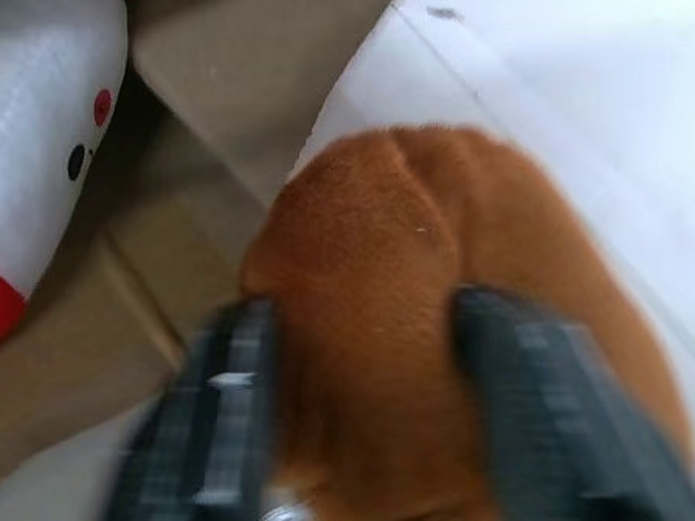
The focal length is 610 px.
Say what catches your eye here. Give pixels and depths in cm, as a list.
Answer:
- orange-brown plush (441,321): 9.6 cm

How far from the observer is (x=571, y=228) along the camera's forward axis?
4.69 inches

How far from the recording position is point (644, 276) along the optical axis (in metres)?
0.159

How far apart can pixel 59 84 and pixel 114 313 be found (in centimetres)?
5.5

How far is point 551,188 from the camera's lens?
0.126 meters

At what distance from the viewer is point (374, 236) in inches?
3.96

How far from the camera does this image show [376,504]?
9.6cm

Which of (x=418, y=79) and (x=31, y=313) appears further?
(x=418, y=79)

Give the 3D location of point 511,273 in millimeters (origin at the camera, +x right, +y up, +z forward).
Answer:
(29, -2, 110)

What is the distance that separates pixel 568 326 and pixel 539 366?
0.012 meters

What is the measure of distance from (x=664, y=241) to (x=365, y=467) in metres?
0.113

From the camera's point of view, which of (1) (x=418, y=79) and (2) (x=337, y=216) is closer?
(2) (x=337, y=216)

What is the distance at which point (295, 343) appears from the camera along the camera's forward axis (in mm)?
99

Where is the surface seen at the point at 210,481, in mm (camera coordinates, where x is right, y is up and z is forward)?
(-14, -22, 61)

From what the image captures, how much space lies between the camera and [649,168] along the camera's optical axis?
0.590 ft

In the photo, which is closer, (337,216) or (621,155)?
(337,216)

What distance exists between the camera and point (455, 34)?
21.3 centimetres

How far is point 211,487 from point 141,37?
12.8 centimetres
